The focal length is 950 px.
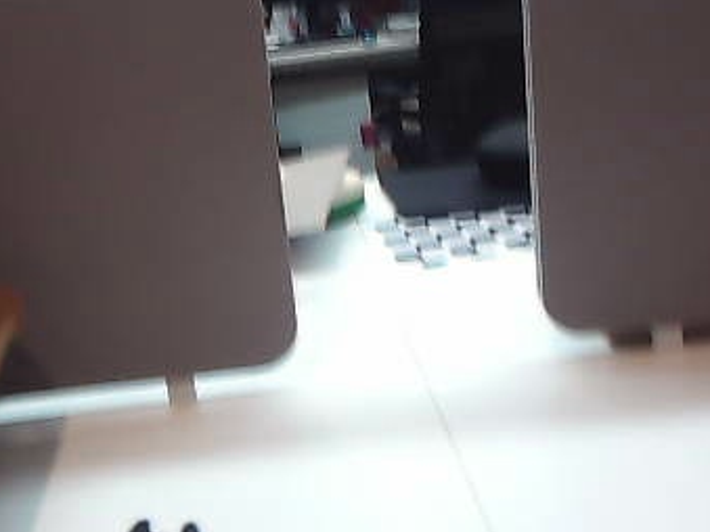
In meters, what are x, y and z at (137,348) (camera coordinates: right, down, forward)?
(-0.178, 0.068, 0.774)

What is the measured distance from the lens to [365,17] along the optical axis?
13.417 feet

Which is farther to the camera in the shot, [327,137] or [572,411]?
[327,137]

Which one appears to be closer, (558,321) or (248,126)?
(248,126)

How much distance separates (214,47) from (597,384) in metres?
0.399

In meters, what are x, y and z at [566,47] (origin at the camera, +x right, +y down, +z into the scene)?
(0.160, -0.166, 0.732)

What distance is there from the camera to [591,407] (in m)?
0.749

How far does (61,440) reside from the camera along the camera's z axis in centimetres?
74.7

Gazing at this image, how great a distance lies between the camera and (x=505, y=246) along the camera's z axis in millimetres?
1147

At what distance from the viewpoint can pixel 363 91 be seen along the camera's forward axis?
4166mm

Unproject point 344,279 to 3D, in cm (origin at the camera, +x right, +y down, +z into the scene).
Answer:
(-1.2, 1.5, 107.0)

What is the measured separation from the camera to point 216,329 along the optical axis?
780 millimetres

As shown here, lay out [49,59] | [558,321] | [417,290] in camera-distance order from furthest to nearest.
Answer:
[417,290], [558,321], [49,59]

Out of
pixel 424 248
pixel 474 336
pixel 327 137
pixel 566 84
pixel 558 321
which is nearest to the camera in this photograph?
pixel 566 84

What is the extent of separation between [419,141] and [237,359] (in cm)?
275.8

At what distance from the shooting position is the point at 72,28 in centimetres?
67.6

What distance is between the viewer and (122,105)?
0.703 m

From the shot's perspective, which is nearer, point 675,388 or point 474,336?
point 675,388

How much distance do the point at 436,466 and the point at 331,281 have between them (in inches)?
16.18

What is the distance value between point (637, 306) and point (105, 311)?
437 mm

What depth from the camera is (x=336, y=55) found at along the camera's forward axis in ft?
12.867

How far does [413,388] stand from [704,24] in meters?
0.359

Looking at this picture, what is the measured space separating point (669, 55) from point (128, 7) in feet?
1.344
